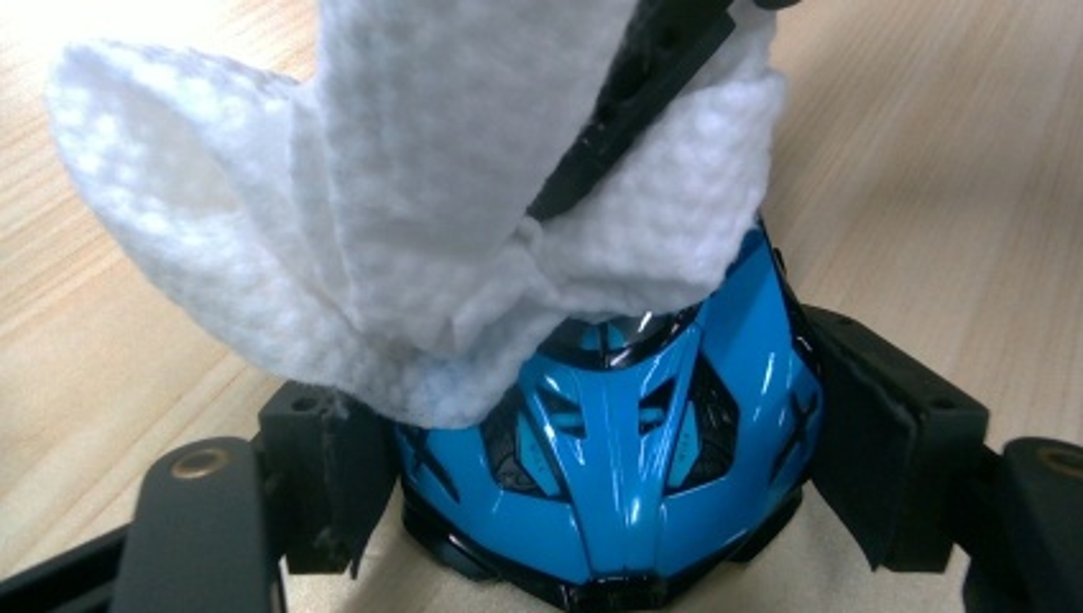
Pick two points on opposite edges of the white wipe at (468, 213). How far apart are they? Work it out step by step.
Physical span: about 8.0 cm
Opposite edges: (98, 213), (754, 213)
Apparent span = 754 - 98 = 656 px
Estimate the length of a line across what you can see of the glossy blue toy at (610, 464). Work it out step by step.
Physical span: about 6.1 cm
Opposite edges: (435, 552), (817, 362)
Apparent span = sqrt((817 - 435)^2 + (552 - 362)^2) = 427 px
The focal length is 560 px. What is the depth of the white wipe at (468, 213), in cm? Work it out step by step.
Distance from the camera = focal length * physical span / apparent span = 560 * 8.0 / 656 = 6.8 cm
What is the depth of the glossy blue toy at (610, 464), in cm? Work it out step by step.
Distance from the camera = focal length * physical span / apparent span = 560 * 6.1 / 427 = 8.0 cm
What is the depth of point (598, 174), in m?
0.068
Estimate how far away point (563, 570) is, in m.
0.077
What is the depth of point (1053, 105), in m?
0.151
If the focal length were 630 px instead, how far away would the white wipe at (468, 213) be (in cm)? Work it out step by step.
Distance from the camera = focal length * physical span / apparent span = 630 * 8.0 / 656 = 7.7 cm
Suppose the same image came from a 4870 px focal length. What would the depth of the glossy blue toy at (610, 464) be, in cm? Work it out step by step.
Distance from the camera = focal length * physical span / apparent span = 4870 * 6.1 / 427 = 69.6 cm
